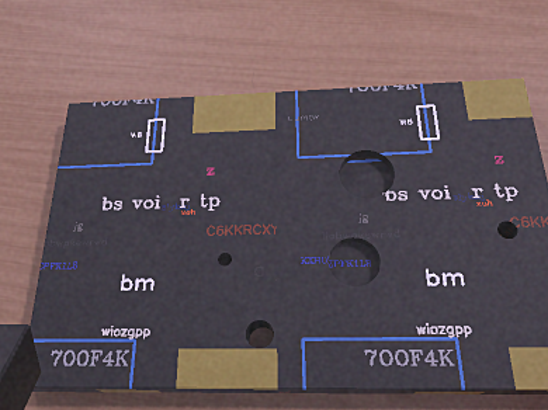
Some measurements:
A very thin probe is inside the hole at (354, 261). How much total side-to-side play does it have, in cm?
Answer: 1.7 centimetres
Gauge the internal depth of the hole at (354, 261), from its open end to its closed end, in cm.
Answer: 0.4 centimetres
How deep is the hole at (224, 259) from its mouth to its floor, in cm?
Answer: 0.5 centimetres
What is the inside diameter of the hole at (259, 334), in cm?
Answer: 0.9 centimetres
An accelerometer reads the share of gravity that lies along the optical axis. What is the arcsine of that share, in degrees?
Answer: 65 deg
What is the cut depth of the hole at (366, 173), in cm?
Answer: 0.5 centimetres
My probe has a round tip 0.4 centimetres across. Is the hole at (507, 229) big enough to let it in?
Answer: yes
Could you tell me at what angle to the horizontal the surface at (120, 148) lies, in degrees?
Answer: 0 deg
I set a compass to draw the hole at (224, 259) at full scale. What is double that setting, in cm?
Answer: 0.5 centimetres
